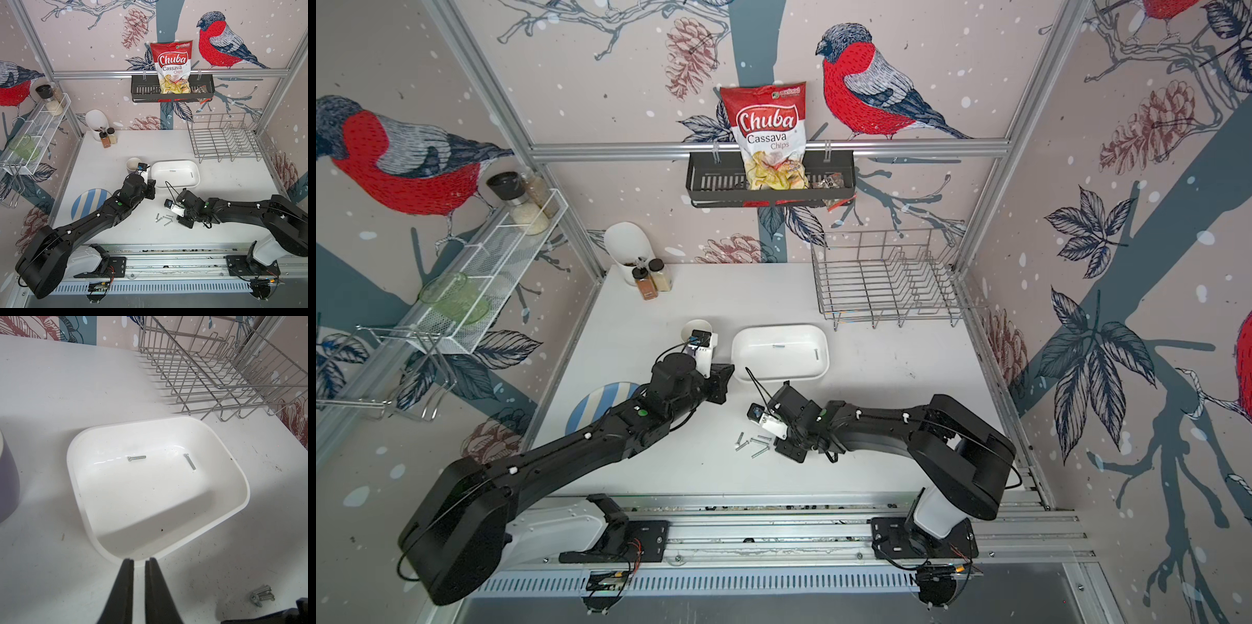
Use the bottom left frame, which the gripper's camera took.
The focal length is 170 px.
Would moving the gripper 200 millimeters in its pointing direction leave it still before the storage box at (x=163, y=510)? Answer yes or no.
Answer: no
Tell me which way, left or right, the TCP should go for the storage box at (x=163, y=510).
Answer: right
